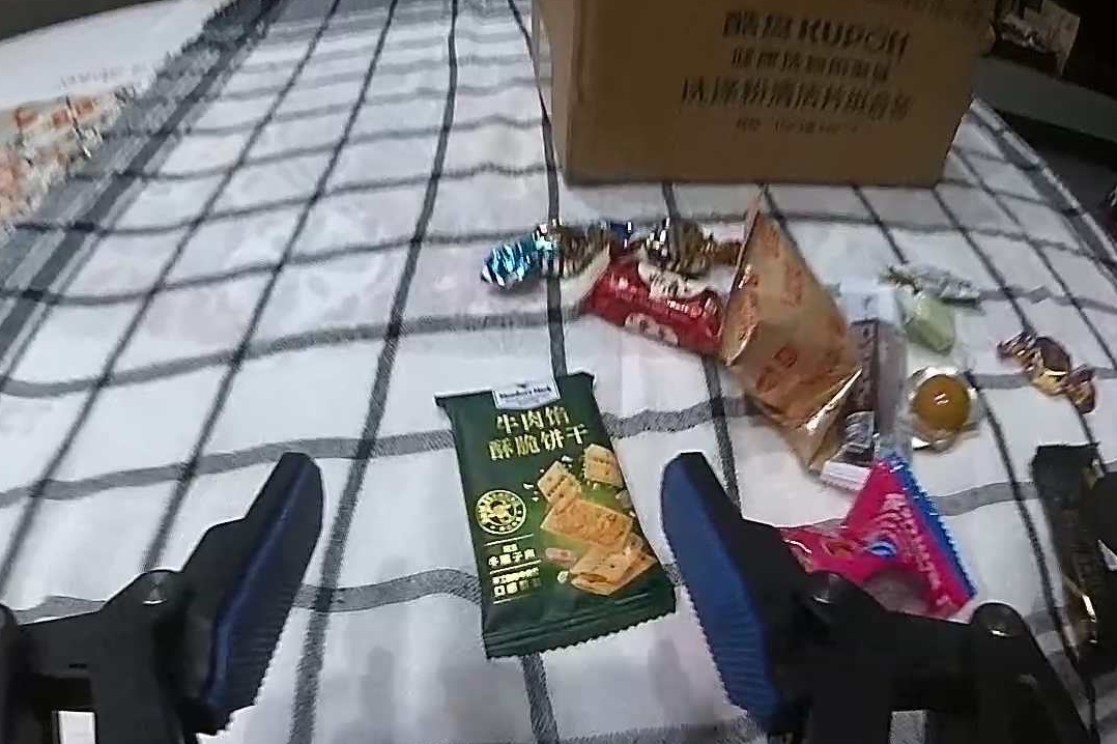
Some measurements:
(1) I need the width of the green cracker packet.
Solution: 1.8 inches.
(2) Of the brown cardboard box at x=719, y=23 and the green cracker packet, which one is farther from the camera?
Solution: The brown cardboard box.
